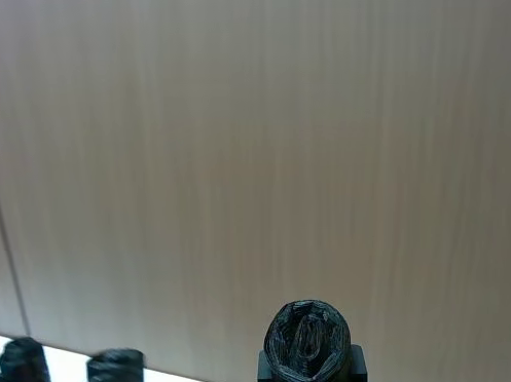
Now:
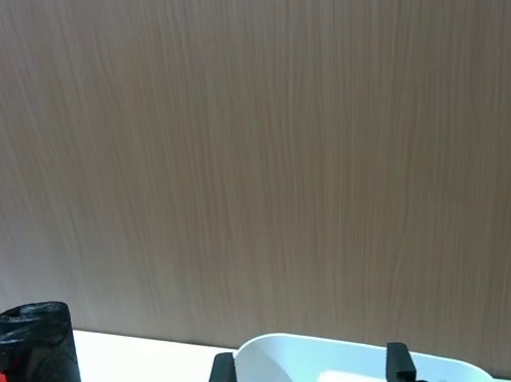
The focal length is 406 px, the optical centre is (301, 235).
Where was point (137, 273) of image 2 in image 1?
[191, 319]
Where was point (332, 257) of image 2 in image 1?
[376, 322]
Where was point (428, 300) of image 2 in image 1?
[466, 371]
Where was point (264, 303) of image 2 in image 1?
hidden
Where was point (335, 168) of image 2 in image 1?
[386, 243]
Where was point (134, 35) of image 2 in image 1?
[215, 115]
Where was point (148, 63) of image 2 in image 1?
[225, 138]
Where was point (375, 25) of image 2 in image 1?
[432, 123]
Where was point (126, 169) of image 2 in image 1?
[194, 226]
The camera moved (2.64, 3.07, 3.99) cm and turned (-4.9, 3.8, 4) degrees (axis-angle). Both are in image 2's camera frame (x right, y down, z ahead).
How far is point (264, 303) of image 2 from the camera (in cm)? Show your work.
In image 1: hidden, so can't triangulate
Estimated depth: about 47.2 cm
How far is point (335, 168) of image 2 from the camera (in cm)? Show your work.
In image 1: (386, 243)
Lens distortion: small
Without the rotation = (386, 243) rotated by (4.9, -3.8, -4) degrees = (358, 203)
Shift in y = 203 - 168 = 35 px
Pixels from centre = 203 - 235 = -32 px
Depth = (focal length * move down - pixels from centre * move ahead) / shift = (406 * 3.07 - (-32) * 3.99) / 35 = (1246.42 - (-127.68)) / 35 = 1374.1 / 35 = 39.3 cm
